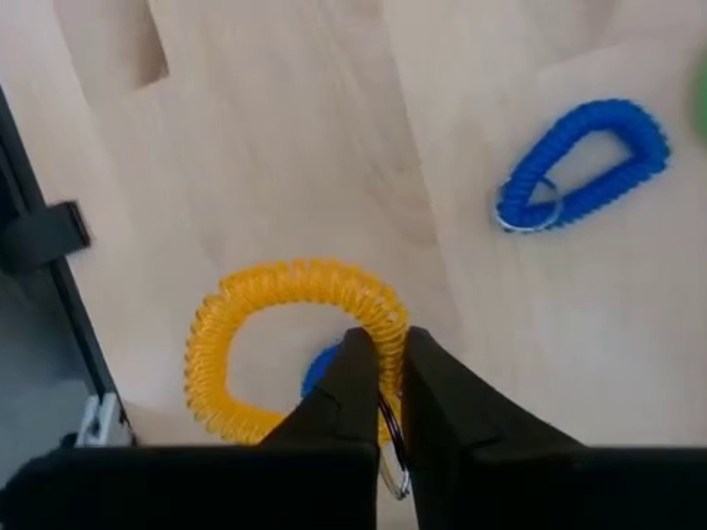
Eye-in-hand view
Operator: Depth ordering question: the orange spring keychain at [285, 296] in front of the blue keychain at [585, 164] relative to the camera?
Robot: Yes.
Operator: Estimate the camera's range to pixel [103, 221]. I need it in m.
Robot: 0.221 meters.
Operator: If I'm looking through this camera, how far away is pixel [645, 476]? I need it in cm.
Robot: 3.5 centimeters.
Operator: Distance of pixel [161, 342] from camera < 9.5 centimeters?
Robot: No.
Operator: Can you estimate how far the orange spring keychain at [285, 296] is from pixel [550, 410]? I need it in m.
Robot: 0.144 meters.
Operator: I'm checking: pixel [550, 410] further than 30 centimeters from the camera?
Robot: No.
